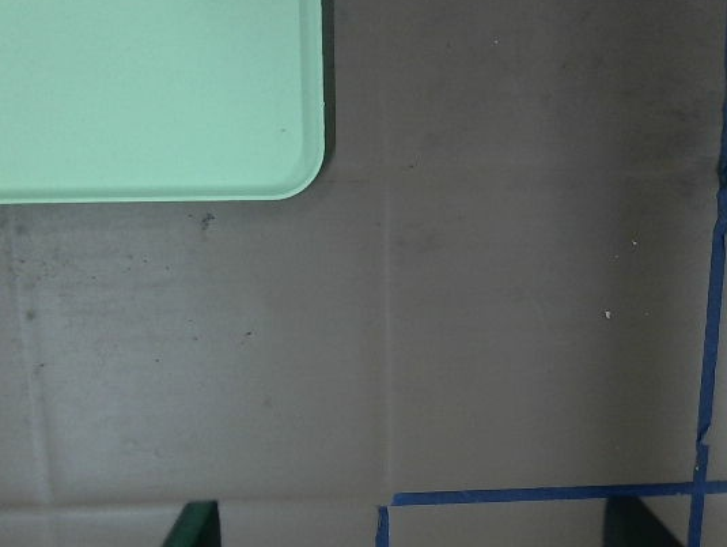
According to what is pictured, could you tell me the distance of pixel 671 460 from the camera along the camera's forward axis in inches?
18.22

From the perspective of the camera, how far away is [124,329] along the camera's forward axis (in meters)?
0.436

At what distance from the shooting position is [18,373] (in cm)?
43.8

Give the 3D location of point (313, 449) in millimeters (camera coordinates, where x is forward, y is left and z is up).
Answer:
(453, 36, -127)

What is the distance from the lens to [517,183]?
0.429 m

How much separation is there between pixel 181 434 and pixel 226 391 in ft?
0.151

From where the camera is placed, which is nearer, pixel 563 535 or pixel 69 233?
pixel 69 233

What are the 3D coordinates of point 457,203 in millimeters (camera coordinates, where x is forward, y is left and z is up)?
(429, -63, 47)

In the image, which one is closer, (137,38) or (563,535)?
(137,38)

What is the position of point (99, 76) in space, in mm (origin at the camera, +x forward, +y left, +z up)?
(407, 169, 126)

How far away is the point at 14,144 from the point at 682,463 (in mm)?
517

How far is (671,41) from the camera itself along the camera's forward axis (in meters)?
0.418

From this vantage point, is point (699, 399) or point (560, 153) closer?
point (560, 153)

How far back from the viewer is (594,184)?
0.430 metres

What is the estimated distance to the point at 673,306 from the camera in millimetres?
445

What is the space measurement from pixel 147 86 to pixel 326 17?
0.124 m

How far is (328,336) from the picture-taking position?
441mm

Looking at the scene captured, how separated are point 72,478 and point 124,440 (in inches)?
1.90

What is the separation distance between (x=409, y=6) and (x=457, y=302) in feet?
0.648

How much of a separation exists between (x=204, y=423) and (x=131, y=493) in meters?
0.076

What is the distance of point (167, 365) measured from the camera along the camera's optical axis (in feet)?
1.445
